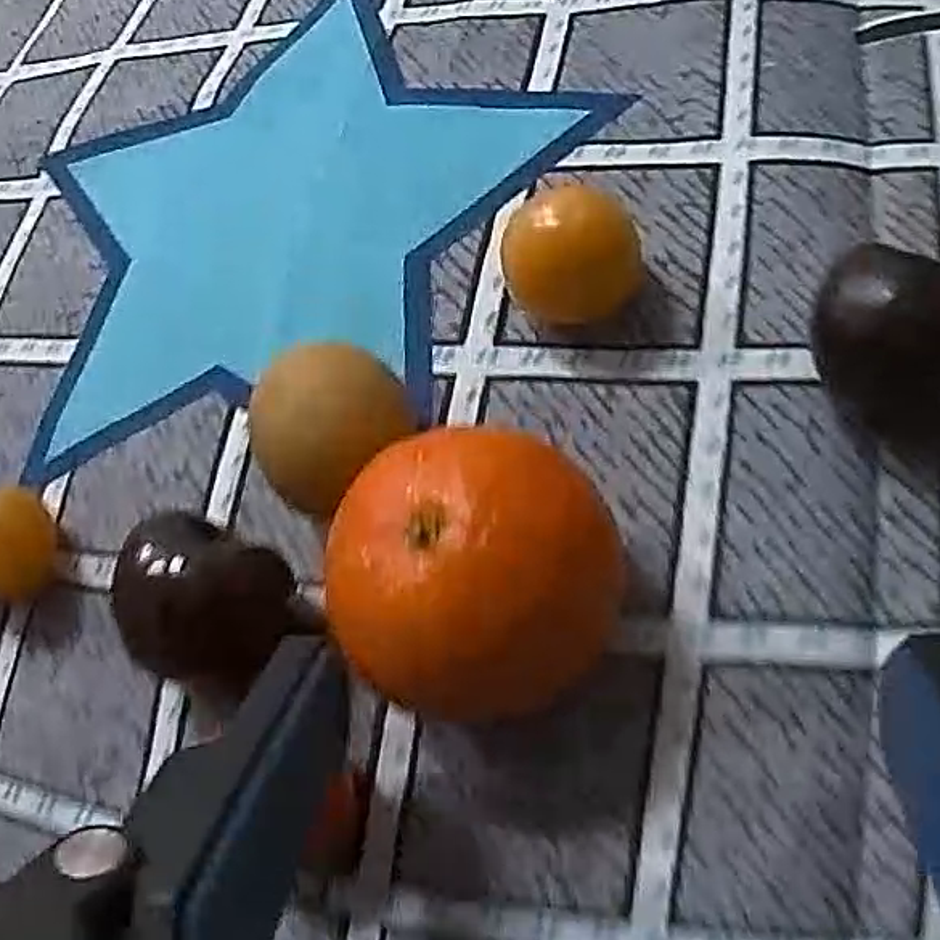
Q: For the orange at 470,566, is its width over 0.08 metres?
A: No.
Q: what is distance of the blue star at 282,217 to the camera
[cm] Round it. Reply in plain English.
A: The distance from the camera to the blue star at 282,217 is 18 centimetres.
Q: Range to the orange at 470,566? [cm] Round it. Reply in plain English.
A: The estimated depth of the orange at 470,566 from the camera is 11 centimetres.
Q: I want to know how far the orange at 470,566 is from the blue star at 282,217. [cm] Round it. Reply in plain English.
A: The estimated distance from the blue star at 282,217 to the orange at 470,566 is 10 centimetres.
